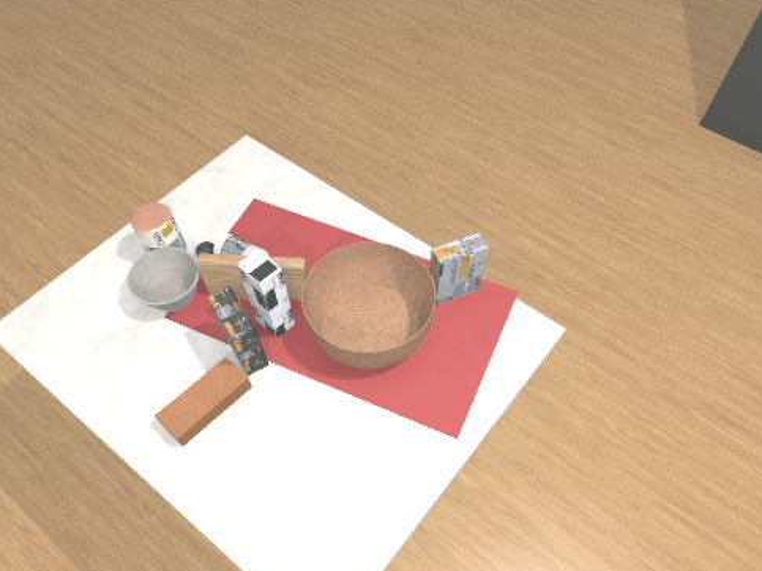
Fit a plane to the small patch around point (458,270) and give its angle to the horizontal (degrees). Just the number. 90
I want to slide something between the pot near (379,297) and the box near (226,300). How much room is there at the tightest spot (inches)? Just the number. 3.2
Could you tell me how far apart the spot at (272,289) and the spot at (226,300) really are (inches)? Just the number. 3.0
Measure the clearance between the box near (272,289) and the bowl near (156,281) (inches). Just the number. 4.2
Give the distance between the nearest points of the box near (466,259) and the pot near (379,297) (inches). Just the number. 0.7
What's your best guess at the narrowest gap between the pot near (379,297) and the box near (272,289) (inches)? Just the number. 1.0
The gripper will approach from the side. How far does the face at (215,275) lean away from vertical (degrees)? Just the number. 0
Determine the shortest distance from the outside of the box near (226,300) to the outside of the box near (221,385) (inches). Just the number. 0.3
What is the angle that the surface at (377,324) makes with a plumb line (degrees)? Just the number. 90
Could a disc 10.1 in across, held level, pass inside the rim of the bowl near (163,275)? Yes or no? No.
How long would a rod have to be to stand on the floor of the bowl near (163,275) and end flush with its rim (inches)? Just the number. 2.3
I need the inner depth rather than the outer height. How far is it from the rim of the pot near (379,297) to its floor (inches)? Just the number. 3.9
